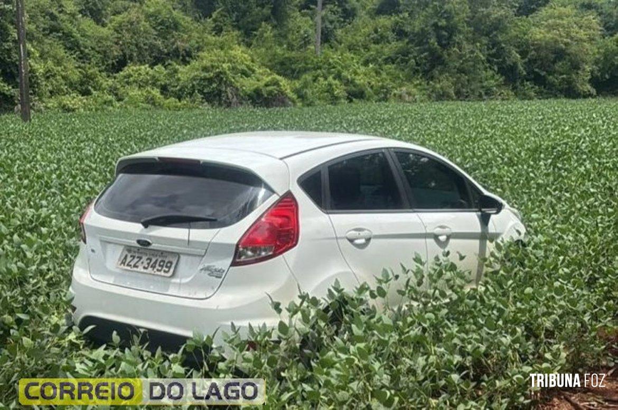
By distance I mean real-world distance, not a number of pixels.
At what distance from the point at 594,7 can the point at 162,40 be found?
47.0 m

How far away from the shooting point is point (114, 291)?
3.79m

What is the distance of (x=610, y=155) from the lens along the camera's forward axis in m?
11.6

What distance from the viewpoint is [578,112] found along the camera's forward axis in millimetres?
24578

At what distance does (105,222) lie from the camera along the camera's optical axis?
13.1ft

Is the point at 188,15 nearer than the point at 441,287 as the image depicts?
No

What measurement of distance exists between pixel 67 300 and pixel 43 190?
528cm

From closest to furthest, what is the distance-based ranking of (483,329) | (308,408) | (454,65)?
(308,408)
(483,329)
(454,65)

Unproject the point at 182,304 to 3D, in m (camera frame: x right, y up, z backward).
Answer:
(-0.69, -0.54, -3.55)

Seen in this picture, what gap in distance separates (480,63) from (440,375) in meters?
54.0

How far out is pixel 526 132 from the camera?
16.4m

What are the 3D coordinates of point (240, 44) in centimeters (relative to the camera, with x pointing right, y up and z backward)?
(-567, 1318, -5375)

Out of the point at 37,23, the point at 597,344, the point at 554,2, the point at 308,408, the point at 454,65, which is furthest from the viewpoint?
the point at 554,2

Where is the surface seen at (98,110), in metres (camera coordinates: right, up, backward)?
(-11.85, 5.34, -36.81)

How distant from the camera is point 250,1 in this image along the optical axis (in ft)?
185

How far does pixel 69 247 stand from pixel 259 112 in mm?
28185

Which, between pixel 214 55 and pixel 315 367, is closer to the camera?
pixel 315 367

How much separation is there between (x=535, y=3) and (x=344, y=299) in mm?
72160

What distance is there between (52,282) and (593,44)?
62.7 metres

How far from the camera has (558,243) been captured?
4723 millimetres

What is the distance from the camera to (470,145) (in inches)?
537

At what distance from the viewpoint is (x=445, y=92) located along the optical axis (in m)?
51.3
